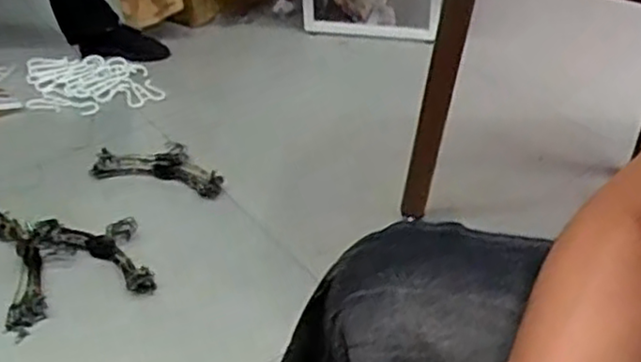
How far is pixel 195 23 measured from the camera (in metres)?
2.055

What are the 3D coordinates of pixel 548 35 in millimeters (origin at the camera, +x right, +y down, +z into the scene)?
(418, -267, 1279)

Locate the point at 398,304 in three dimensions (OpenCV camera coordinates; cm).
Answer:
(5.0, 8.0, 45.8)

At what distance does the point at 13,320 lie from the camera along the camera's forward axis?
118.0cm

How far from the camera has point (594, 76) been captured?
1436 millimetres

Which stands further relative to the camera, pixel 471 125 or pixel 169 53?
pixel 169 53

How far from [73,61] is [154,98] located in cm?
27.0

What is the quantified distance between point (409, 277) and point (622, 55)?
47.27 inches

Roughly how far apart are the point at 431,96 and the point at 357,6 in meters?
0.892

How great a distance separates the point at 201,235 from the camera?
4.321 ft

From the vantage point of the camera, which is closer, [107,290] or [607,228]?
[607,228]

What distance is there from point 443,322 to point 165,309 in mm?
888

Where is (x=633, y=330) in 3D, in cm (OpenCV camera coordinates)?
(17.1, 8.2, 38.2)

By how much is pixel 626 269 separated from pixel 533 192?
3.751 feet

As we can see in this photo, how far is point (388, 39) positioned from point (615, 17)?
27.04 inches

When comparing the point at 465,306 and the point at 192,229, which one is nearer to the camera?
the point at 465,306

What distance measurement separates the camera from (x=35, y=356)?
3.840ft

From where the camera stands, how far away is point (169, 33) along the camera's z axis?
2016 mm

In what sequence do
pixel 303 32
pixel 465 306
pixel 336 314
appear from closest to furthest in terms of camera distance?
1. pixel 465 306
2. pixel 336 314
3. pixel 303 32

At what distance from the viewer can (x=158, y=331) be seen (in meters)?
1.237

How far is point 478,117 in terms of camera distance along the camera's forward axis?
126.3 centimetres

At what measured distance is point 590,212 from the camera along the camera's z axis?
1.400ft

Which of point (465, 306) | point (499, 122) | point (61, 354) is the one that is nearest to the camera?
point (465, 306)
